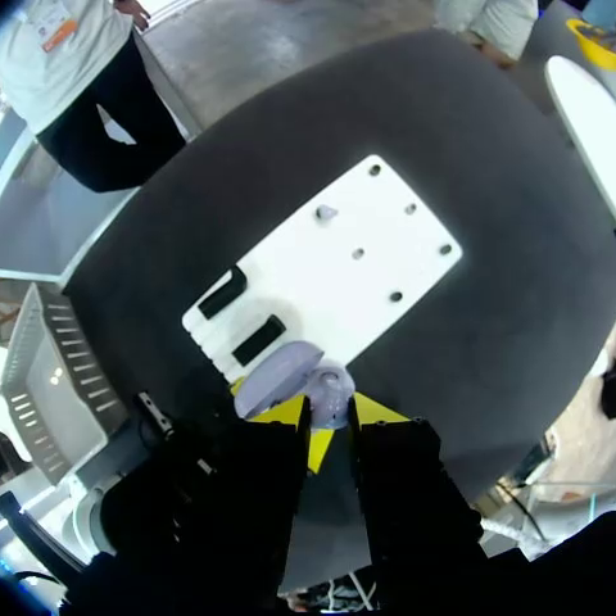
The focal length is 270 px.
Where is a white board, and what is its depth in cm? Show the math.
Pixel: (326, 276)
Opposite edges: (275, 228), (368, 344)
Size in the image = sqrt((368 - 275)^2 + (344 - 228)^2) = 149 px
Real size ≈ 15.8 cm
Depth = focal length * real size / size in the image = 270 * 15.8 / 149 = 28.6 cm
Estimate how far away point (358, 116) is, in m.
0.29
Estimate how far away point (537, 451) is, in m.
0.68
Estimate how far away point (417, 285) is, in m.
0.29
